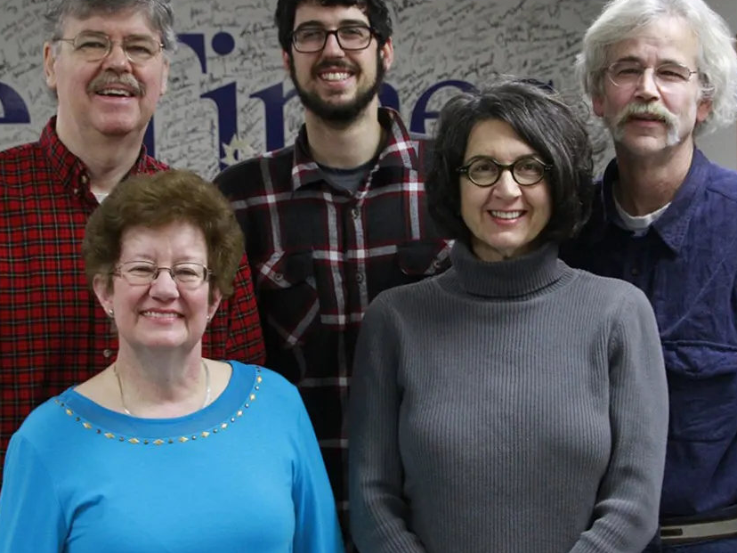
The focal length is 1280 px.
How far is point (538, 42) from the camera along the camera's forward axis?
16.6 feet

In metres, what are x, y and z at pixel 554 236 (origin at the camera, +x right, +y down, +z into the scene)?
(0.26, -0.06, 1.80)

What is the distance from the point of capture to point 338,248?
213 centimetres

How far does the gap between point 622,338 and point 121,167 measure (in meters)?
0.83

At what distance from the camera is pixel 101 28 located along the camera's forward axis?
6.41 feet

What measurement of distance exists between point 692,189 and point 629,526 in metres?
0.54

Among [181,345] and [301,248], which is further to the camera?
[301,248]

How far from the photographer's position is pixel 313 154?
7.18ft

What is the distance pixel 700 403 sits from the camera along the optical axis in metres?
1.87

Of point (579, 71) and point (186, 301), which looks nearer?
point (186, 301)

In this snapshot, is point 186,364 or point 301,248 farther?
point 301,248

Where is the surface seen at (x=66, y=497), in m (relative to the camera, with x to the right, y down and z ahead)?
(-0.38, 0.28, 1.60)

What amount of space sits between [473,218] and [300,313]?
0.46 m

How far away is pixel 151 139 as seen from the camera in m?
4.79

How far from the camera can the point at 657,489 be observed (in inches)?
67.5

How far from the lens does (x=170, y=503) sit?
1609mm

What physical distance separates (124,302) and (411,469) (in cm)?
45

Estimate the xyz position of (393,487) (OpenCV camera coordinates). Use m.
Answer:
(0.04, 0.29, 1.78)

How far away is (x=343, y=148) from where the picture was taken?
2.16 metres

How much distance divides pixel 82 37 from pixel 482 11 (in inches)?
127

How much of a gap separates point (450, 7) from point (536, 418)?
3492 millimetres
